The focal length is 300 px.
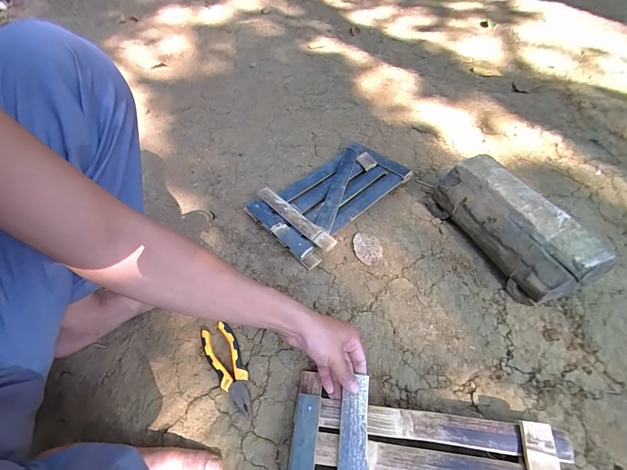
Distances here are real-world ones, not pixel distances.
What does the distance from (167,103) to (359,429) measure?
1.173m

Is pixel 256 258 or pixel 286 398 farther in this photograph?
pixel 256 258

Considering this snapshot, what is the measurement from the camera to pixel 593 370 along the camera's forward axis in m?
0.474

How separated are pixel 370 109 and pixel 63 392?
3.340ft

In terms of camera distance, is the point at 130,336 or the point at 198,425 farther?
the point at 130,336

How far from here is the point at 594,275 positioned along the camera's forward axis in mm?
495

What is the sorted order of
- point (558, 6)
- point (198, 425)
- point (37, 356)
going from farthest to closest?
point (558, 6) → point (198, 425) → point (37, 356)

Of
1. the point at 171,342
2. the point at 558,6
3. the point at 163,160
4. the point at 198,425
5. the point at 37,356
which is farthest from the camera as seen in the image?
the point at 558,6

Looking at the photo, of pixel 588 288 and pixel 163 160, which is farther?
pixel 163 160

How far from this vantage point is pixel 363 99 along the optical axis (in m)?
1.033

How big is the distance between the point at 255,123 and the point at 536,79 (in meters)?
0.951

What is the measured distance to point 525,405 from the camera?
44.4 centimetres

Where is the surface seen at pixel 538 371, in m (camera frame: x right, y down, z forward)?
(0.350, 0.212, 0.472)

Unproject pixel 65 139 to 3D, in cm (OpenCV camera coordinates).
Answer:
(-26.1, -10.1, 32.0)

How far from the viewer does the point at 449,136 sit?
0.858 m

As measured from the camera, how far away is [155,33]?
5.664 feet

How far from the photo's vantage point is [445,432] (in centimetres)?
40.1

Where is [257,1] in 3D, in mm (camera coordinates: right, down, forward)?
(-397, -1646, 2142)

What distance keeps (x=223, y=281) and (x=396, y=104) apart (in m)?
0.866

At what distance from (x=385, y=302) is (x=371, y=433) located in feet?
0.706

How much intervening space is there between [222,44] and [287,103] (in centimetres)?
82.9

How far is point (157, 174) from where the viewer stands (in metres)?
0.798

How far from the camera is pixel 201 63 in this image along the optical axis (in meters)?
1.406
